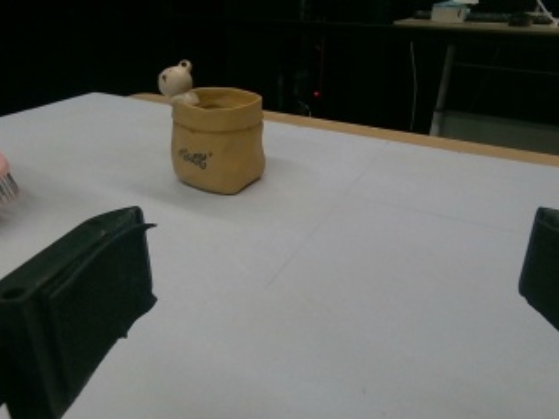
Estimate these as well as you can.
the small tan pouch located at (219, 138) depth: 311 mm.
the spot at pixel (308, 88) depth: 2111 mm.
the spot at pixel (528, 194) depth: 325 mm.
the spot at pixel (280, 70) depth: 1767 mm.
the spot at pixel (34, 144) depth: 455 mm.
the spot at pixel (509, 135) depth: 1528 mm.
